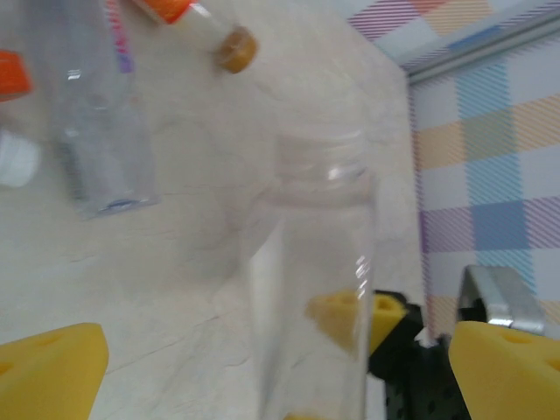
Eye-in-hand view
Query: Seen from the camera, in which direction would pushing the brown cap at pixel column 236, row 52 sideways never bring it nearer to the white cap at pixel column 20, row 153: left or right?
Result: right
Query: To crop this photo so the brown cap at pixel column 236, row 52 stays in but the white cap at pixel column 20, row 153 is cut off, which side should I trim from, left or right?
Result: left
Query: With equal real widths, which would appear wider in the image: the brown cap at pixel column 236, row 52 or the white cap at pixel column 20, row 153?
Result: the white cap
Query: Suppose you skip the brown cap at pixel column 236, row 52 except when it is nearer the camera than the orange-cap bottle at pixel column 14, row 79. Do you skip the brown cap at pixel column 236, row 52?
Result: yes
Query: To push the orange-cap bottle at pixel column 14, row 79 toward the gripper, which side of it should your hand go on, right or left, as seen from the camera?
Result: left
